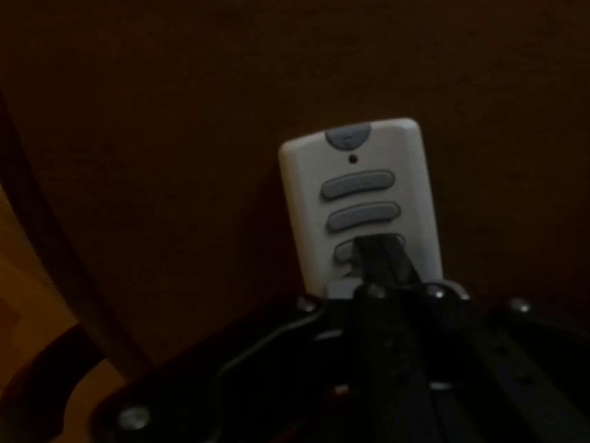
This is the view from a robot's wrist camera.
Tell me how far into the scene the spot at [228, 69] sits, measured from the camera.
~18.9cm.
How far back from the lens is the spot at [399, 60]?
~19.0cm.
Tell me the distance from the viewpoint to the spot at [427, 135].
~19.5cm.
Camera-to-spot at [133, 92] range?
~19.1cm.
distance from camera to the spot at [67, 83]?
~19.0cm.
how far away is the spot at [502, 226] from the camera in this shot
~20.3cm.
